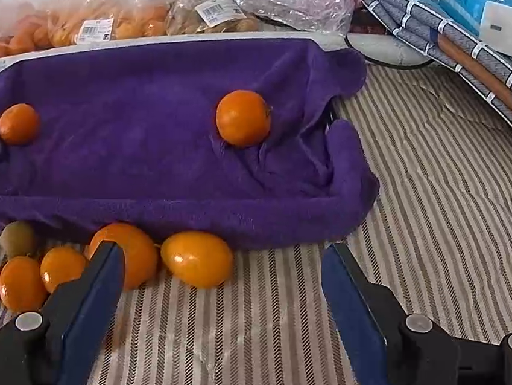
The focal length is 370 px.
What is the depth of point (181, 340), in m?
0.185
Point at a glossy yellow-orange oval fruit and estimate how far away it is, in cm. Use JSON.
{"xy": [197, 258], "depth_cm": 19.6}
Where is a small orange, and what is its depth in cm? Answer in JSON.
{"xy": [17, 124], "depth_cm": 30.1}
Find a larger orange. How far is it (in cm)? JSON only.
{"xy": [243, 118], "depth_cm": 26.5}
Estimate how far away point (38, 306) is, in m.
0.192
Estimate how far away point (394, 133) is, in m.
0.293
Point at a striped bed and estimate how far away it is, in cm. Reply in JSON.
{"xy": [486, 225], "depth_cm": 21.4}
